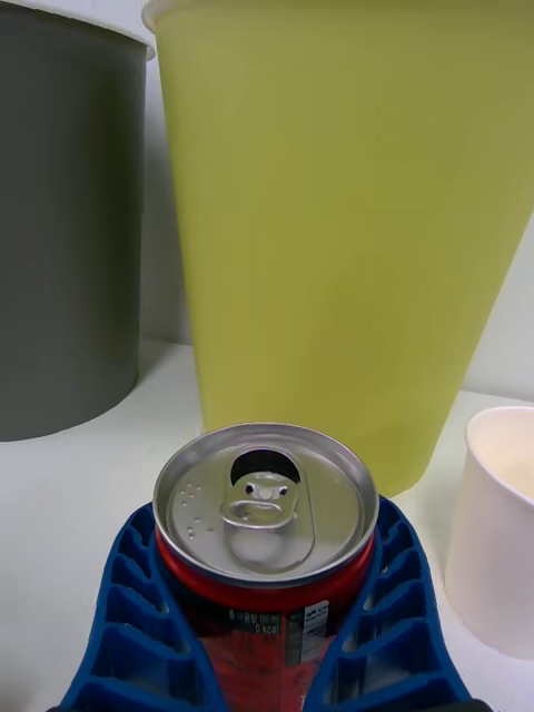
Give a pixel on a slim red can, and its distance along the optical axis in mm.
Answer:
(265, 545), 94 mm

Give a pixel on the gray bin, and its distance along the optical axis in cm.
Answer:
(66,224), 23.3 cm

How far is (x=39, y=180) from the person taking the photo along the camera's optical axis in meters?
0.214

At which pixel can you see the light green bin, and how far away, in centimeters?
[344,224], 16.6 centimeters

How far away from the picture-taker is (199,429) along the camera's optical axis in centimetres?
29.7

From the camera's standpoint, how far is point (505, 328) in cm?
34.8

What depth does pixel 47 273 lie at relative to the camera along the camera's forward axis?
238 millimetres

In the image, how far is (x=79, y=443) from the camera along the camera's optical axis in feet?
0.911

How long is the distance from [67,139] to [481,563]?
0.267 m

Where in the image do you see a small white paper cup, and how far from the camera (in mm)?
[495, 523], 156 mm

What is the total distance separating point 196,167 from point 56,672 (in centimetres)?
20.5

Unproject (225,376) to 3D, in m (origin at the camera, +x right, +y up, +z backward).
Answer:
(-0.021, -0.010, -0.231)

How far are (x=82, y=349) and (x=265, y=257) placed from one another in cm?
15.1

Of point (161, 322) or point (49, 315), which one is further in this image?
point (161, 322)

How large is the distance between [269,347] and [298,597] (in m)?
0.127

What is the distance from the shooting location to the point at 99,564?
202 millimetres

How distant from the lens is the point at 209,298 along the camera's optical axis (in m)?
0.216

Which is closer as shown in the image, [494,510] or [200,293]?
[494,510]

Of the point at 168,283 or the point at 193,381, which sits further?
the point at 168,283

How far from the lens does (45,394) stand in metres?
0.269

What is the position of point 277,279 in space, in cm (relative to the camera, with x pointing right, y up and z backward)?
(0.5, 3.3, -18.5)
